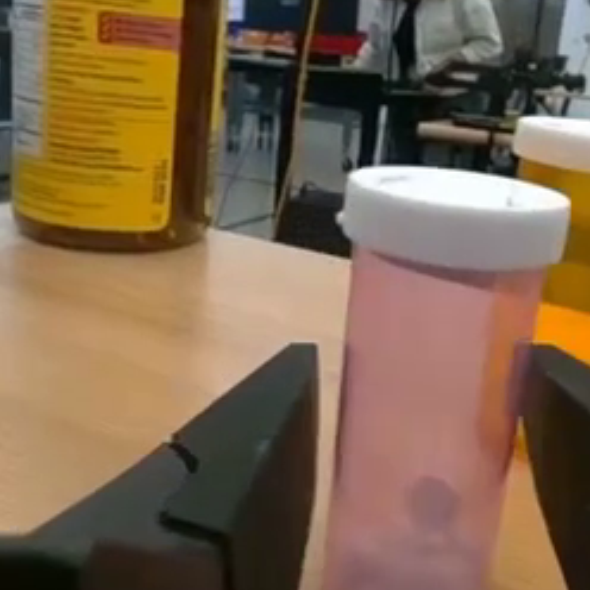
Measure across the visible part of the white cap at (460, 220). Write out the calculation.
Actual size ≈ 2.5 cm
Edge pixels: (345, 204), (564, 235)
Size in pixels = √((564 − 345)² + (235 − 204)²) = 221 px
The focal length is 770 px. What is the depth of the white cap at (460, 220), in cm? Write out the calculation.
Depth = focal length × actual size ÷ size in pixels = 770 × 2.5 ÷ 221 = 8.7 cm
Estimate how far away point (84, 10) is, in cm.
24.0
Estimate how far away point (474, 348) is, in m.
0.087
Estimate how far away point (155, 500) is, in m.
0.063
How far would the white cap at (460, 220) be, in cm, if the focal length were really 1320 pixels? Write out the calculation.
Depth = focal length × actual size ÷ size in pixels = 1320 × 2.5 ÷ 221 = 14.9 cm
